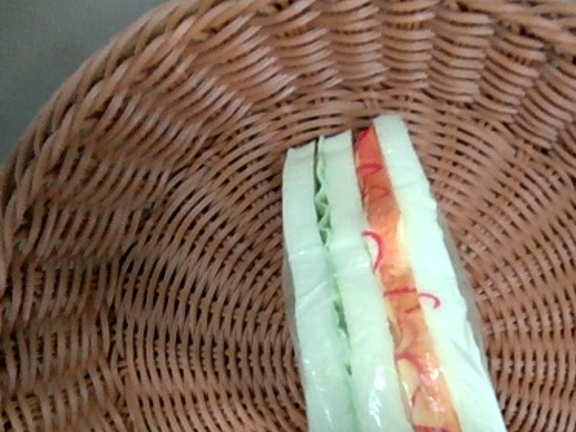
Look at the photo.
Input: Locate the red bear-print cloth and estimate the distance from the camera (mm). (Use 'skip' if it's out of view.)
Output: skip
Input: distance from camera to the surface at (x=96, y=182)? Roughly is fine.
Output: That's 234 millimetres.
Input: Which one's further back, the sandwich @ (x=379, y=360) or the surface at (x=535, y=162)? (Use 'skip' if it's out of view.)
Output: The surface at (x=535, y=162) is the farther one.
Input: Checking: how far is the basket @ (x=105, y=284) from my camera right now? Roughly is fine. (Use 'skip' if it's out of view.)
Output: 254 millimetres from the camera.
